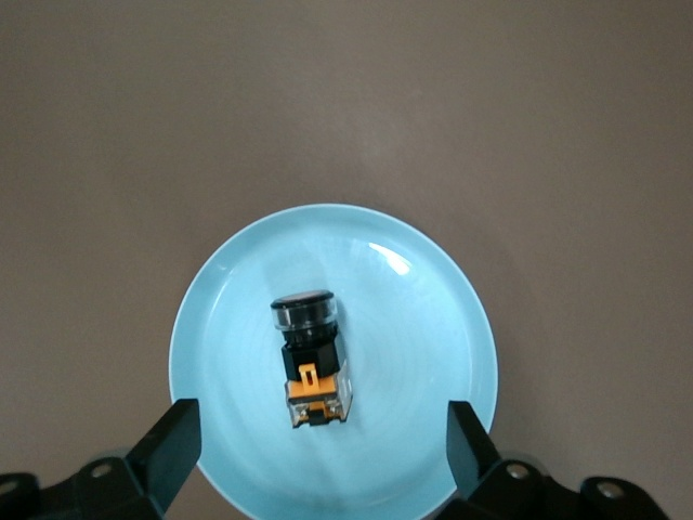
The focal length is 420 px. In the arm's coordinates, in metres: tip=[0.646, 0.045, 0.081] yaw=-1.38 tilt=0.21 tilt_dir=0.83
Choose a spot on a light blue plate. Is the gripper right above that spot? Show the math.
Light blue plate: pixel (415, 329)
Going straight down, the gripper lands at: (343, 393)
Gap right in the image ≈ 0.038 m
Gap up in the image ≈ 0.029 m
Image right, in the arm's axes = (cos(yaw), sin(yaw)) = (cos(-1.38), sin(-1.38)) = (0.190, -0.982)
Image up, in the arm's axes = (-sin(yaw), cos(yaw)) = (0.982, 0.190)
Move = gap right × image right + gap up × image up = 0.038 × (0.190, -0.982) + 0.029 × (0.982, 0.190) = (0.036, -0.032) m
Target = tip + move = (0.646, 0.045) + (0.036, -0.032) = (0.682, 0.013) m
Length of the move = √(0.036² + (-0.032)²) = 0.048 m
Lined up (within 0.02 m)? 0.048 ≥ 0.02, so no
